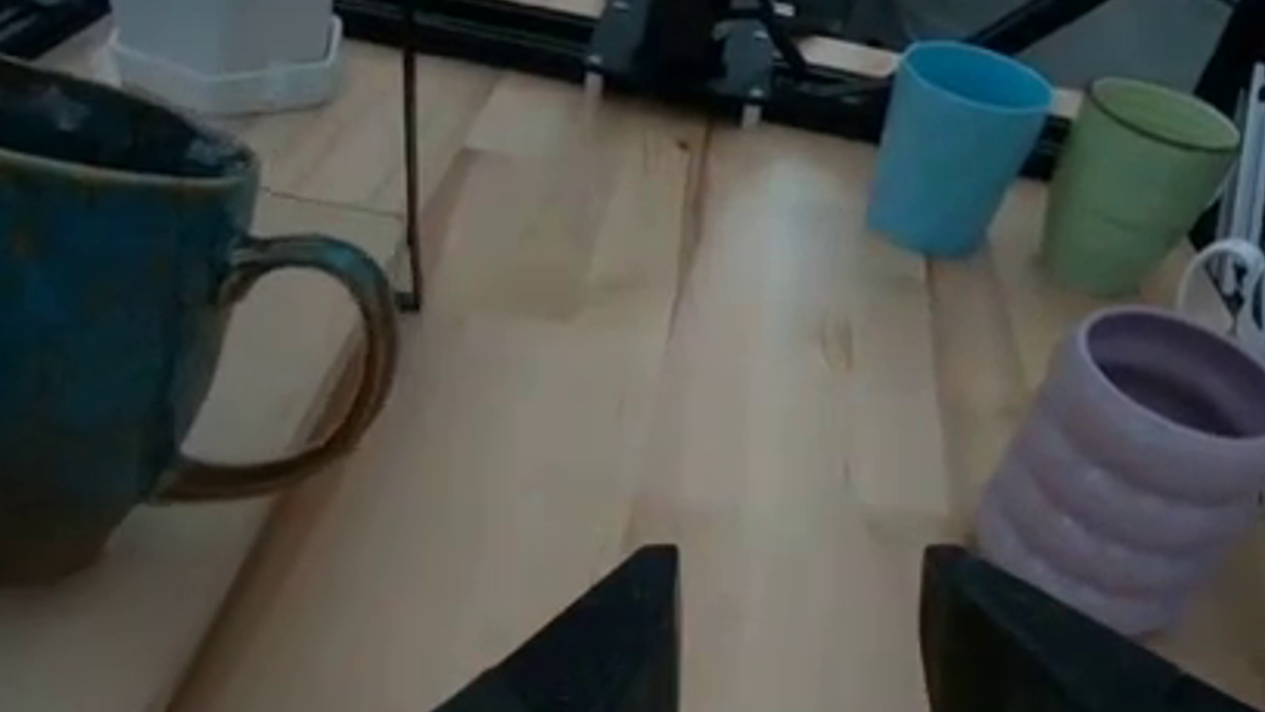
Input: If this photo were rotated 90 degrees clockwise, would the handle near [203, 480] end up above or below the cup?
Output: above
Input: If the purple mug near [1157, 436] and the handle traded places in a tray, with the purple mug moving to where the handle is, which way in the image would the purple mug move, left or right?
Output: left
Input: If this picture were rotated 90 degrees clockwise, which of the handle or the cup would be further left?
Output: the handle
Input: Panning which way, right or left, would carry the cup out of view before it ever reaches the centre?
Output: left
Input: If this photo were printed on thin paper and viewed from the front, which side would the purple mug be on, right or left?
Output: right
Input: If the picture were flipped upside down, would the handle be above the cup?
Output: yes
